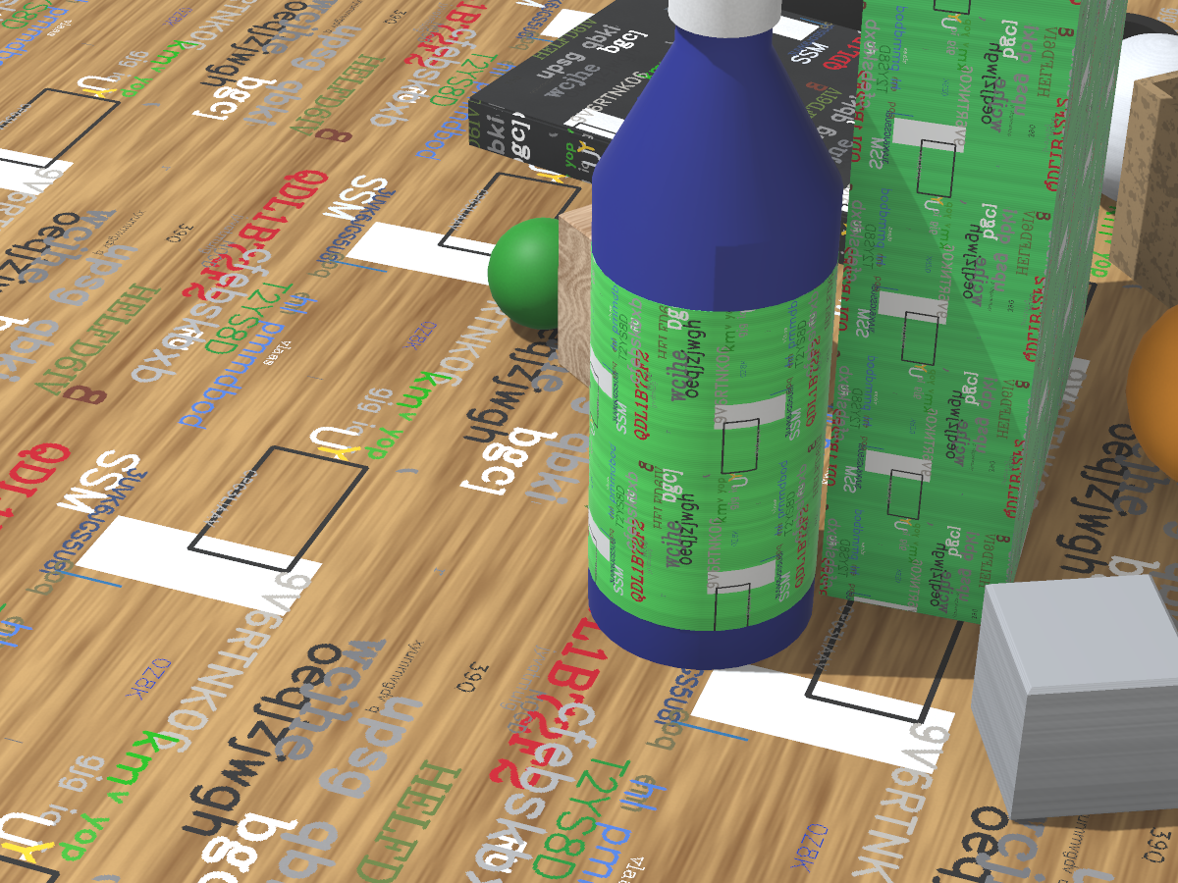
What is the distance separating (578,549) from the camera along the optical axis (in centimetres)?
81.8

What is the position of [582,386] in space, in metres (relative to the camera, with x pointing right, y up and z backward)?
(-0.002, 0.019, -0.896)

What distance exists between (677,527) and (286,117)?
385 millimetres

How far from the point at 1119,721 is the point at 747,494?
4.77 inches

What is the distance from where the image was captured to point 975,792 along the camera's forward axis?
0.73 metres

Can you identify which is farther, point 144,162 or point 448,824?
point 144,162

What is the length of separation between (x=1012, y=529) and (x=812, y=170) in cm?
13.7

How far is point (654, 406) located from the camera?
0.72 meters

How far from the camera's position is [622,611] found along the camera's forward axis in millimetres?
770

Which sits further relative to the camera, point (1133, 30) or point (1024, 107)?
point (1133, 30)

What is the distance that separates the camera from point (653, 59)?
1.06m

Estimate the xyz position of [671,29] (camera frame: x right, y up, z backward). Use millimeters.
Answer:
(35, 173, -1081)

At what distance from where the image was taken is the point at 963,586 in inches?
30.76

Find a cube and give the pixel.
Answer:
(1079, 696)

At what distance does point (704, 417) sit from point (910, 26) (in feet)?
0.40

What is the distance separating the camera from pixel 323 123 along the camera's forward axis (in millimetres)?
1055

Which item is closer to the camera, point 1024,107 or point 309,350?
point 1024,107

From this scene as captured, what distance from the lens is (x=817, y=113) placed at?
3.346 ft
